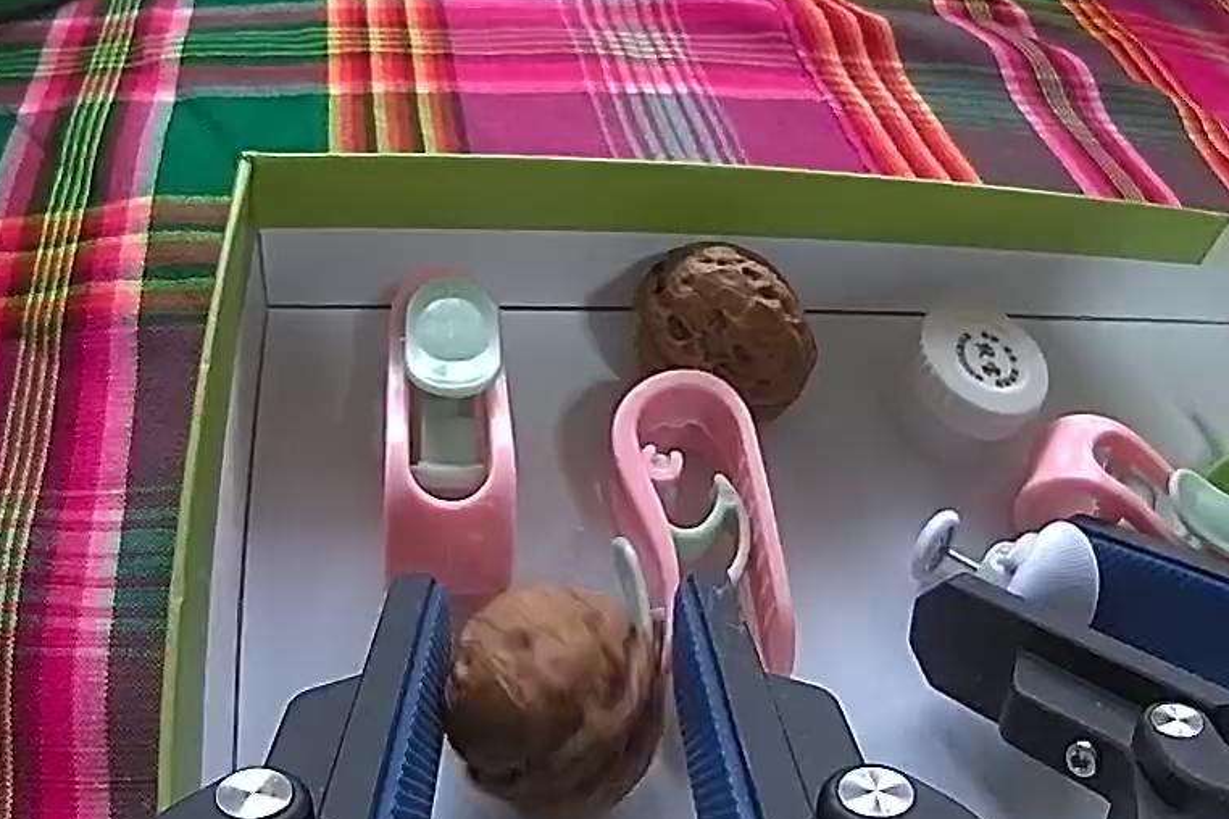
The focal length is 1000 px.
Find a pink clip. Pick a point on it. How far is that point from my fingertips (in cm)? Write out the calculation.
Where the fingertips would meet: at (555, 611), depth ≈ 13.1 cm
Pink clip: at (679, 423), depth ≈ 15.2 cm
Ahead = object depth - fingertip depth = 15.2 - 13.1 = 2.1 cm
Right of the fingertips ≈ 1.9 cm
Down from the fingertips ≈ -2.4 cm
Straight-line distance = sqrt(ahead^2 + right^2 + down^2) = sqrt(2.1^2 + 1.9^2 + (-2.4)^2) = 3.7 cm
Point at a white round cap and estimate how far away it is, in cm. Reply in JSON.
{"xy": [983, 379], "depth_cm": 16.2}
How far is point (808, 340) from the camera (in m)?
0.16
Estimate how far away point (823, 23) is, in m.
0.27
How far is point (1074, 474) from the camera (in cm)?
15.2
